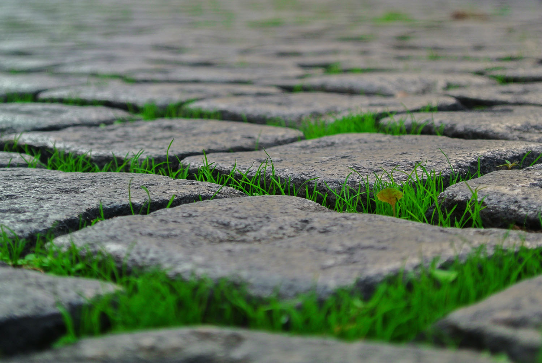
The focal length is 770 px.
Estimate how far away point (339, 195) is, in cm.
28.8
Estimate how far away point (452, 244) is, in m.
0.243
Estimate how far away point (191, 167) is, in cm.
31.4
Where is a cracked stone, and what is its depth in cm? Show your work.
Pixel: (314, 105)
Edge pixels: (186, 107), (457, 102)
Span in the image = √((457 - 186)² + (107 - 102)²) = 271 px
Actual span ≈ 14.0 cm
Depth = focal length × actual span / span in the image = 770 × 14.0 / 271 = 39.8 cm
